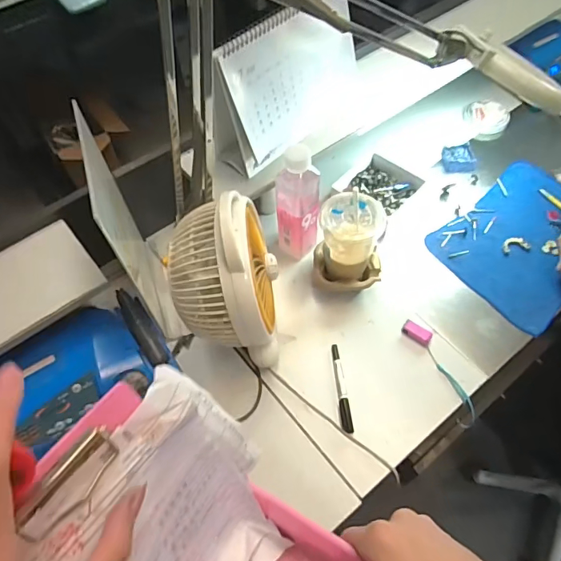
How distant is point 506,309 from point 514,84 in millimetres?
356

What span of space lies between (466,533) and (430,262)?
0.926 meters

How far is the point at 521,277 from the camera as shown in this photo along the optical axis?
0.783m

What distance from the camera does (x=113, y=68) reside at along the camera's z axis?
185.8 cm

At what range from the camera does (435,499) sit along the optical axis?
1295 millimetres

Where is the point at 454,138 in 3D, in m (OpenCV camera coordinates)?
(0.380, -0.308, 1.004)

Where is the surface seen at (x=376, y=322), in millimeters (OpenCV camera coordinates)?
(160, 71, 760)

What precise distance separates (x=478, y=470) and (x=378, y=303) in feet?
2.812

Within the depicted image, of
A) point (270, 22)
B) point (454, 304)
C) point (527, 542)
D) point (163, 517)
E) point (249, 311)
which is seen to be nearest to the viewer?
point (163, 517)

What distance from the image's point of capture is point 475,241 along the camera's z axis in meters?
0.843

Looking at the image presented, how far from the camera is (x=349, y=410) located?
2.216 feet

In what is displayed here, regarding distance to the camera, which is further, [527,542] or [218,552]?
[527,542]

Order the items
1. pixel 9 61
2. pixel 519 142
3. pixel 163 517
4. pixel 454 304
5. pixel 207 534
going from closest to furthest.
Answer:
pixel 163 517, pixel 207 534, pixel 454 304, pixel 519 142, pixel 9 61

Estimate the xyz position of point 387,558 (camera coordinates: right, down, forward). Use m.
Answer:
(0.071, 0.183, 0.295)

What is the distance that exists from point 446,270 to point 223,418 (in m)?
0.582

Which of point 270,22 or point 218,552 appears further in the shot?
point 270,22

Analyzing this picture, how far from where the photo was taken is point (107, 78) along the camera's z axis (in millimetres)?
1882

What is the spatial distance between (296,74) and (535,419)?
0.862 metres

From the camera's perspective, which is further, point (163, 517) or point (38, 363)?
point (38, 363)

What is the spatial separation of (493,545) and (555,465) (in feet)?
1.478

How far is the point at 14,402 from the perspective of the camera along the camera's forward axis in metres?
0.205

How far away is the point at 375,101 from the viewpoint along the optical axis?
84.9 cm

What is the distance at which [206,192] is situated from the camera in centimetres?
68.2
